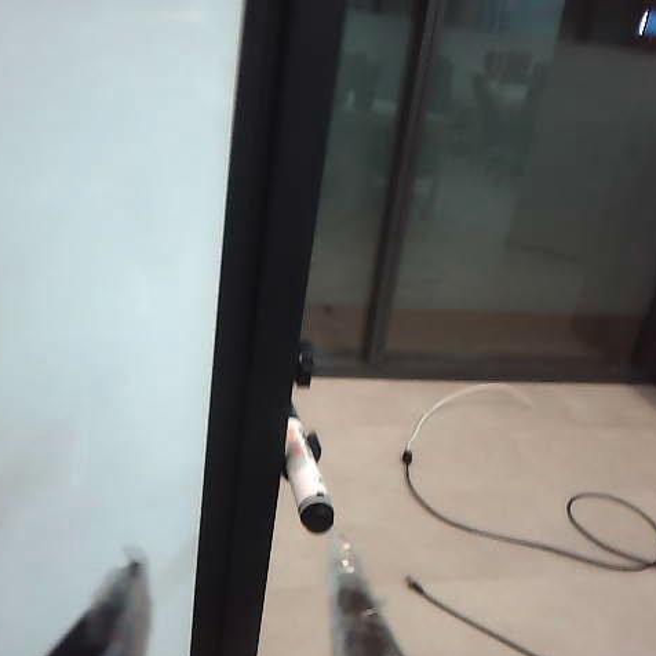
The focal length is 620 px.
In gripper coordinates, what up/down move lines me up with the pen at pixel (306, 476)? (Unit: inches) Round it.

down by 5 inches

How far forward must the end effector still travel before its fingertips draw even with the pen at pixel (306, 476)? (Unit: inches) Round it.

6 inches

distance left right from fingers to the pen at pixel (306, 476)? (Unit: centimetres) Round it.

right by 1 centimetre

